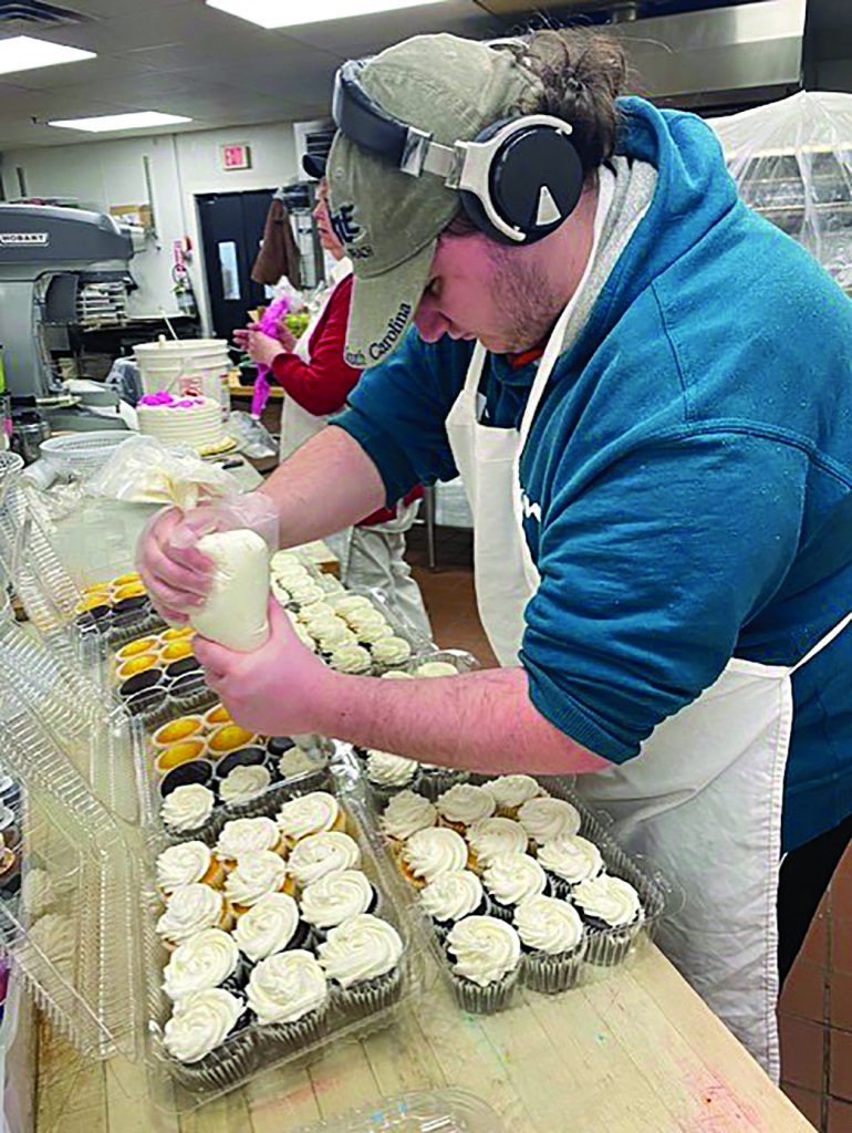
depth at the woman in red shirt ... 2.88 m
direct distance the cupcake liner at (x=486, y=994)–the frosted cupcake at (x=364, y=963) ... 0.11 m
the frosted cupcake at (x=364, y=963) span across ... 0.07 m
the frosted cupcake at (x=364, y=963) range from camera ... 1.24 m
